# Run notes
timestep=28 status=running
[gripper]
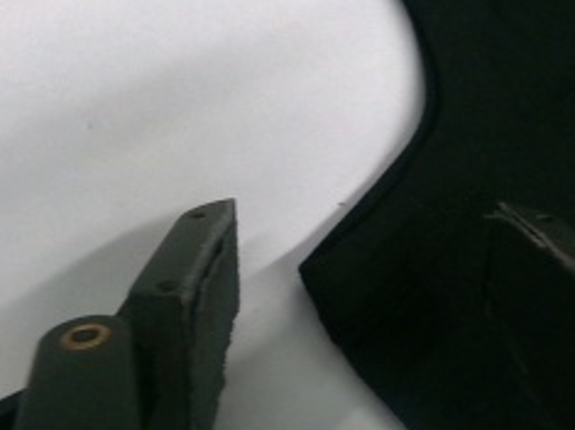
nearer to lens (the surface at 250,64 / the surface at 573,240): the surface at 573,240
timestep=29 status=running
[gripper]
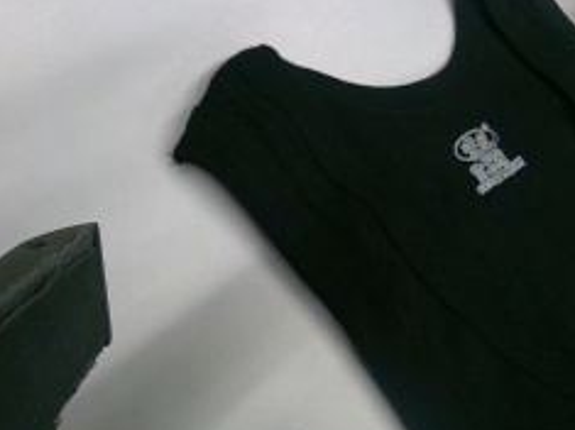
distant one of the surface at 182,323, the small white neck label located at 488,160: the small white neck label located at 488,160
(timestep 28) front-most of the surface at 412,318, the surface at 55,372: the surface at 55,372
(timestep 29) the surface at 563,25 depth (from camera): 0.249m
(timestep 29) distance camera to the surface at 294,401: 0.144m
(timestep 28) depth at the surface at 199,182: 0.120m
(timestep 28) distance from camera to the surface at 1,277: 0.106m
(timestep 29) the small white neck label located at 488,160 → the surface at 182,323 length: 0.130m
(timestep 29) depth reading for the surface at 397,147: 0.188m
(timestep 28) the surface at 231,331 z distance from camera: 0.108m
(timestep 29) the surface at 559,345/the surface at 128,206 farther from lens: the surface at 559,345
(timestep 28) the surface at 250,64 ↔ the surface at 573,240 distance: 0.087m
